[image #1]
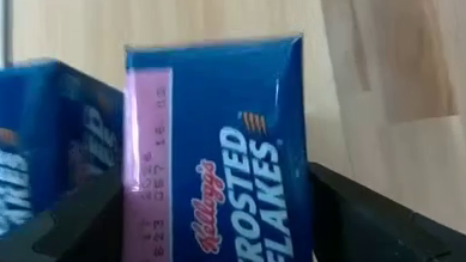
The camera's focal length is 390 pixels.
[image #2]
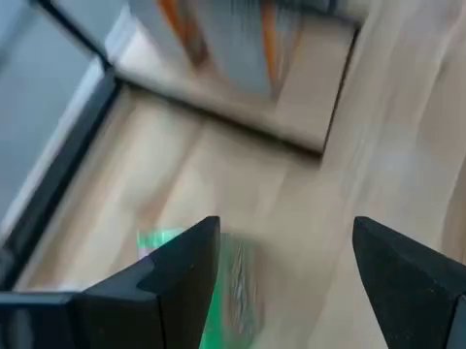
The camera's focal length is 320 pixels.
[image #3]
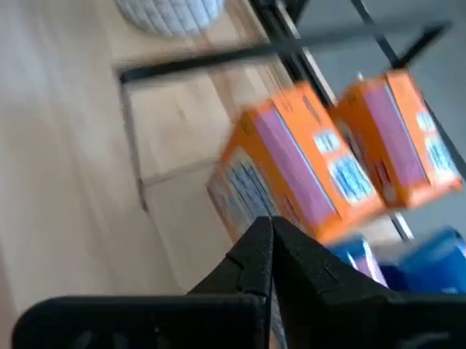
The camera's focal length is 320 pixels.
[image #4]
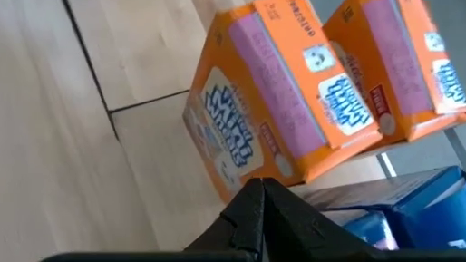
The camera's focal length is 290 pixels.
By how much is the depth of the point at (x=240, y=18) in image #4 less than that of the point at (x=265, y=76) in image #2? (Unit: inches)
4.4 in
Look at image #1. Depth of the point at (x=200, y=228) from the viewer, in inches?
3.2 in
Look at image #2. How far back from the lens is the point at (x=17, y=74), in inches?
56.6 in
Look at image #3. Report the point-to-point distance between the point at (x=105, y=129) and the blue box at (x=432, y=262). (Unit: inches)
11.0 in
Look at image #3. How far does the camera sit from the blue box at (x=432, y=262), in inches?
5.2 in
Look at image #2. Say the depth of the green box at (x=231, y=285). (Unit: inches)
10.3 in
